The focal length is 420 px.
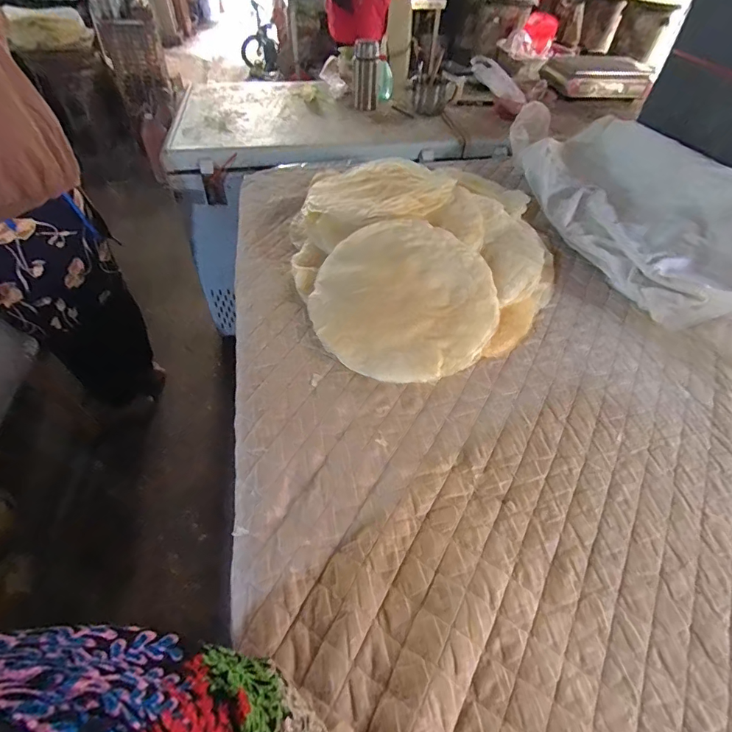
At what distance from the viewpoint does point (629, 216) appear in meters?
0.989

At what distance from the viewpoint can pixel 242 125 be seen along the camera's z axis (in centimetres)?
139.7

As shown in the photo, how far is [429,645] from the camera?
0.490 meters

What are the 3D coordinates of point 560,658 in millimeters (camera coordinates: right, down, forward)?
(228, 343, 495)

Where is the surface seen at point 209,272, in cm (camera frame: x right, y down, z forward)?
(-57.8, -34.7, 156.1)

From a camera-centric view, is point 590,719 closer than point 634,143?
Yes

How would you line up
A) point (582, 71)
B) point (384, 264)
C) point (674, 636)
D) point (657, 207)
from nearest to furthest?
point (674, 636) → point (384, 264) → point (657, 207) → point (582, 71)

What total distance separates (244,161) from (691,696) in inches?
58.29

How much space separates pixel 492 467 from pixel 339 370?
30.5cm

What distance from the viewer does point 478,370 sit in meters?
0.775

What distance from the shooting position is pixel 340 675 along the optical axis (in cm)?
47.2

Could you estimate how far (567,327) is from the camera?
85.5 centimetres

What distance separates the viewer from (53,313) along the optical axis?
1.134m

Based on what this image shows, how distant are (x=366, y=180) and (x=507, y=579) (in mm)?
932

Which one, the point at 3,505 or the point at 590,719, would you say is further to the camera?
the point at 3,505

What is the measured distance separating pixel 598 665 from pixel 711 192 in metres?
0.993

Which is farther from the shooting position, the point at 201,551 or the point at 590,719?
the point at 201,551

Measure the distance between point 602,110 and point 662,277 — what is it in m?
1.050

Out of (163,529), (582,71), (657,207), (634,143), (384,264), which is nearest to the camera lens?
(384,264)

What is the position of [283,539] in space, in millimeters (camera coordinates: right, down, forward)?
(-111, 233, 568)

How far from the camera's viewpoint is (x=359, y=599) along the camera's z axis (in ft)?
1.701

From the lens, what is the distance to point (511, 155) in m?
1.316

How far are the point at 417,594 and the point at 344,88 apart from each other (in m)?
1.675
